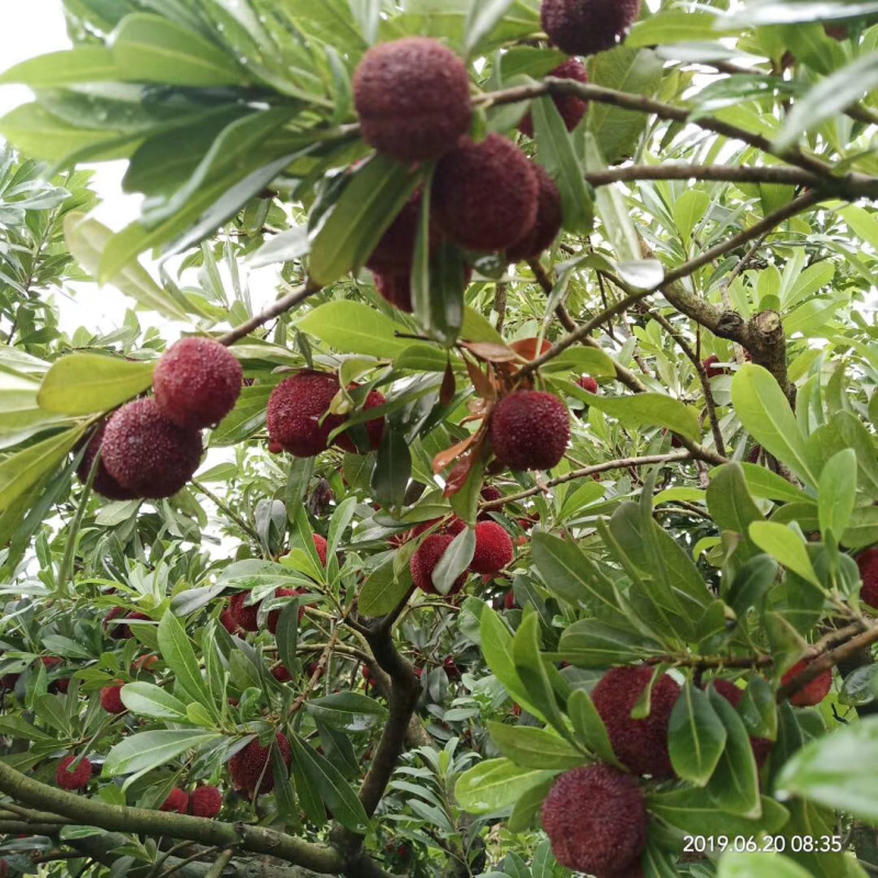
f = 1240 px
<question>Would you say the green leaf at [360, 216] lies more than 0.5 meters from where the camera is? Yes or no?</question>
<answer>no</answer>
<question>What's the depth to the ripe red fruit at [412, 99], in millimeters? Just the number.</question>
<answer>298</answer>
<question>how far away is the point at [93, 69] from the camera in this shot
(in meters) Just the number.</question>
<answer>0.303</answer>
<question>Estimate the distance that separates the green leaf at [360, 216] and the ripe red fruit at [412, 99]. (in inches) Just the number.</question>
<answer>1.6</answer>
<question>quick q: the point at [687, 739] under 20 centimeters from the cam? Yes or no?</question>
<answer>no</answer>
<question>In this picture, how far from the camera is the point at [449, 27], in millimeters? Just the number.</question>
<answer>333</answer>
